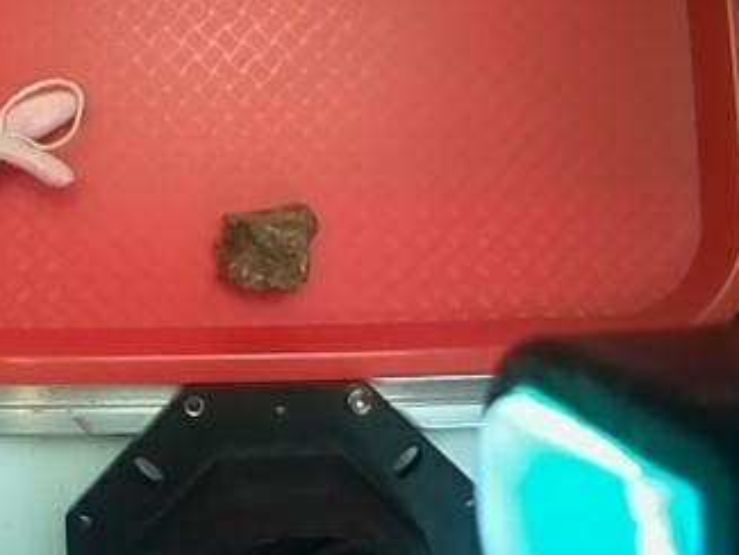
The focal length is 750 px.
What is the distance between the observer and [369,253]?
0.288 m

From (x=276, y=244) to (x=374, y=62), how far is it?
0.264 feet

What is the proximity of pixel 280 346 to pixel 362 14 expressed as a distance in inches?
5.07

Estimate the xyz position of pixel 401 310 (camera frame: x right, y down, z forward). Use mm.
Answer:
(12, 12, 291)

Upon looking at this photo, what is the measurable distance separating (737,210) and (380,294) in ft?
0.460

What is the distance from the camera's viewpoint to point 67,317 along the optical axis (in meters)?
0.265

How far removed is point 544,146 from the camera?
0.301 metres

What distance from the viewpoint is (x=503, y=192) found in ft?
0.978

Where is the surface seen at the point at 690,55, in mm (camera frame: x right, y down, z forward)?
(128, -88, 312)

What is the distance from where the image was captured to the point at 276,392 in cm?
26.9

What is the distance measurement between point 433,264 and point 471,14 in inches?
3.85

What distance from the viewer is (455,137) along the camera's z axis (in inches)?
11.53

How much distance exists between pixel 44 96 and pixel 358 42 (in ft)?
0.391

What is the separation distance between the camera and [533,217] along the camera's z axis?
11.84 inches

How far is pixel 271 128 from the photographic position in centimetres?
27.7

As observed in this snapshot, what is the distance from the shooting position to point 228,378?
266mm

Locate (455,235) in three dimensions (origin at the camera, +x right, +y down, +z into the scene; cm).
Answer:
(3.3, -1.6, 29.5)

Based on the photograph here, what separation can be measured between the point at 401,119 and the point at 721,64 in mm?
128
